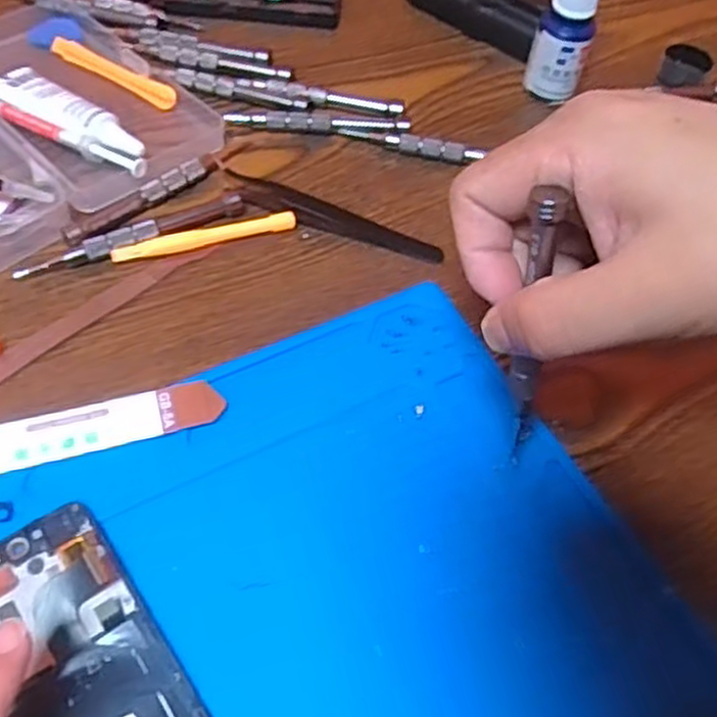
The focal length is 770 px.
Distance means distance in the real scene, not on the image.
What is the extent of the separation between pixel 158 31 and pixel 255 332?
212mm

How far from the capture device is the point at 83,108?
1.219 ft

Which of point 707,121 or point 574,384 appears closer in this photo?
point 707,121

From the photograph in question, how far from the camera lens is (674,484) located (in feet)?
0.980

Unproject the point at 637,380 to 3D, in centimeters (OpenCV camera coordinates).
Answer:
(12.0, 0.9, 32.8)

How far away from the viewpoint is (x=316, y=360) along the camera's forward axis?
32.0cm

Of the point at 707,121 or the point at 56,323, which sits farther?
the point at 56,323

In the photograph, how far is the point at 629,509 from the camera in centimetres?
29.1

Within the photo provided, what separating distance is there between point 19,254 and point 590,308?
0.831 feet

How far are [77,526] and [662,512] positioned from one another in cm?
21.6

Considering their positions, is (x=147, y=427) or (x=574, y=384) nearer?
(x=147, y=427)

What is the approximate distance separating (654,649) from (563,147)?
0.170 m

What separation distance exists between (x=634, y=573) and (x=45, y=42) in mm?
396

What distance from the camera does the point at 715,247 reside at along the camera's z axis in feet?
0.644

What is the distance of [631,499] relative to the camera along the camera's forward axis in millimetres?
293

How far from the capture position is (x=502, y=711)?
249 millimetres

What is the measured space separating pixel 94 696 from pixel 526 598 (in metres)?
0.146

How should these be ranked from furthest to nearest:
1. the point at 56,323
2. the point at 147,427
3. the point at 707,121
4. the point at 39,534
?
the point at 56,323, the point at 147,427, the point at 39,534, the point at 707,121

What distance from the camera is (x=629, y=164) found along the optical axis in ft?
0.678

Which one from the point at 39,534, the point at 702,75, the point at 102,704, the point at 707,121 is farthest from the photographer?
the point at 702,75

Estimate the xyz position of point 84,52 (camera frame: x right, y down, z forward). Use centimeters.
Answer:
(-14.9, -16.6, 41.7)

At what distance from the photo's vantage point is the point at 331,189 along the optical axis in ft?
1.252

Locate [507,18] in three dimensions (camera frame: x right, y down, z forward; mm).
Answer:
(87, -198, 447)
